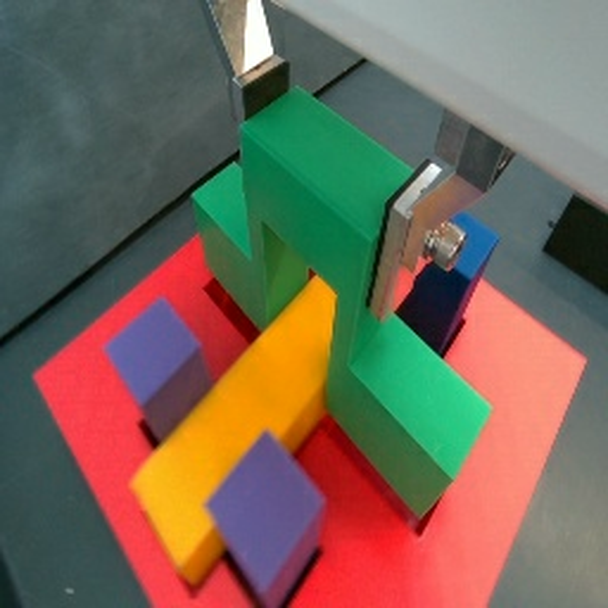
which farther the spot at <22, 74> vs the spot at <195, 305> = The spot at <22, 74>
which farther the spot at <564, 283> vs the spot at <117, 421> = The spot at <564, 283>
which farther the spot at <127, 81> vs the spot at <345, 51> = The spot at <345, 51>
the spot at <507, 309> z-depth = 23.3 cm
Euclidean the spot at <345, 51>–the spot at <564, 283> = 31.4 cm
